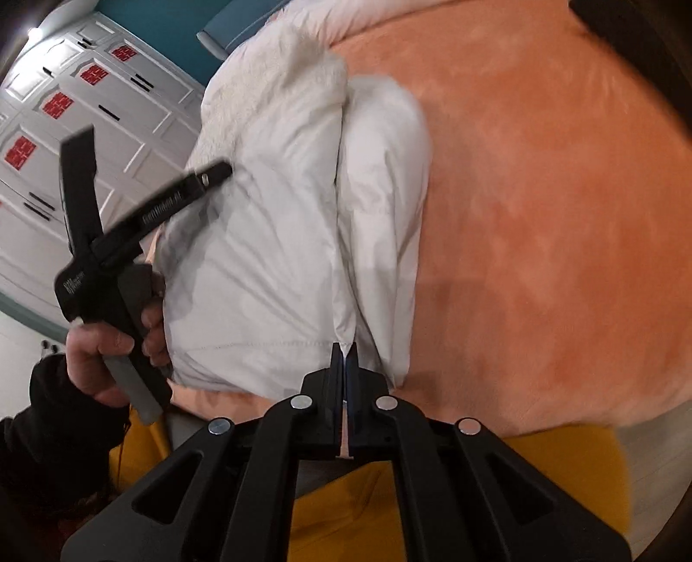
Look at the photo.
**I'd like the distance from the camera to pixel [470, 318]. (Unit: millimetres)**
It's about 144 millimetres away.

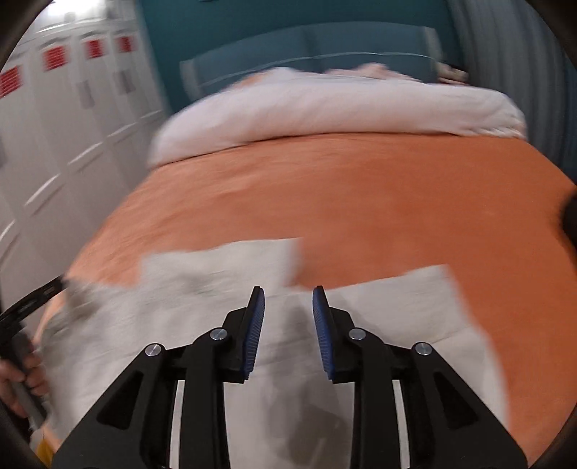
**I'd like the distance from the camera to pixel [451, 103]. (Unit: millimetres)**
It's about 513 millimetres away.

